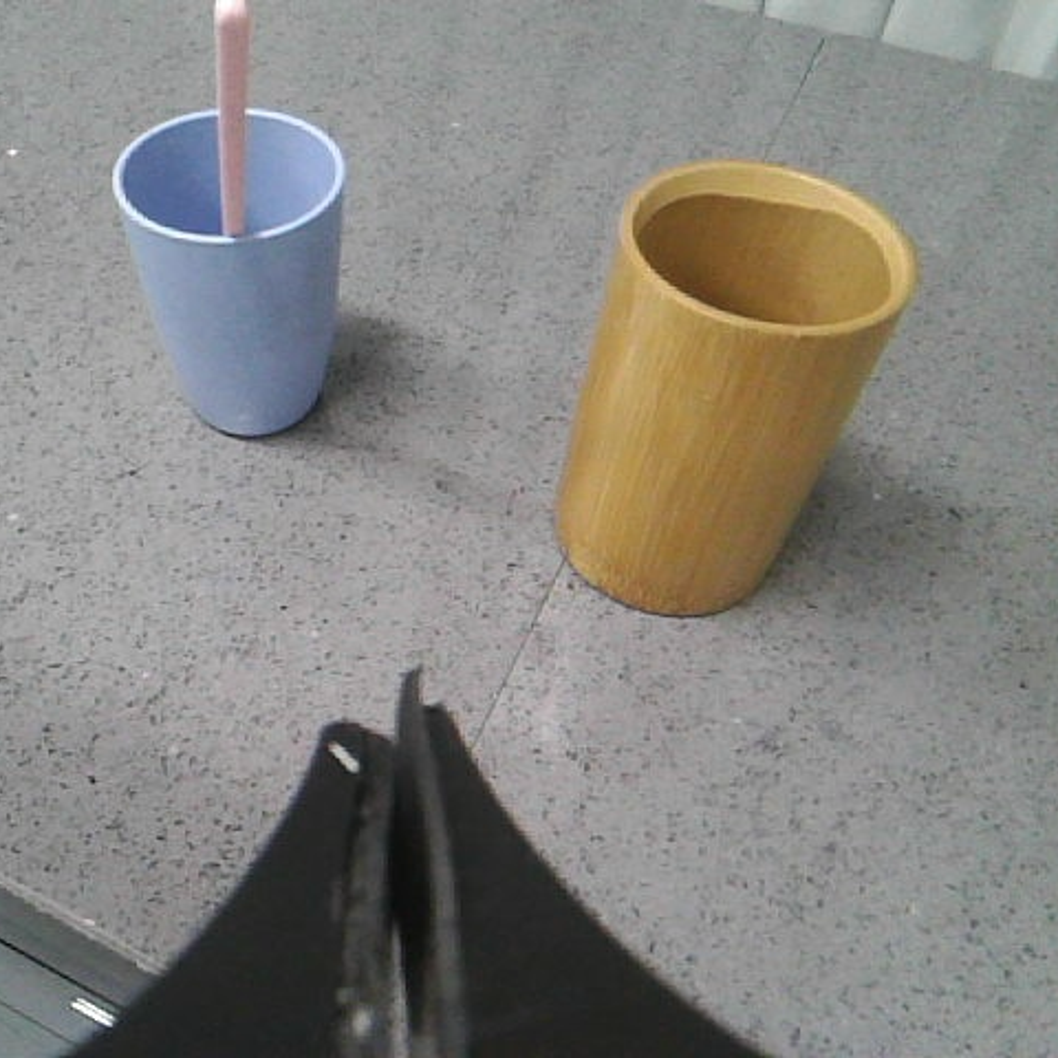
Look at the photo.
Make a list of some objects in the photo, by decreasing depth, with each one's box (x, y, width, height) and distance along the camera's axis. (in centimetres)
- blue cup: [112, 110, 234, 326]; 37.6 cm
- yellow cup: [558, 161, 359, 454]; 36.3 cm
- pink stick: [214, 0, 37, 236]; 28.6 cm

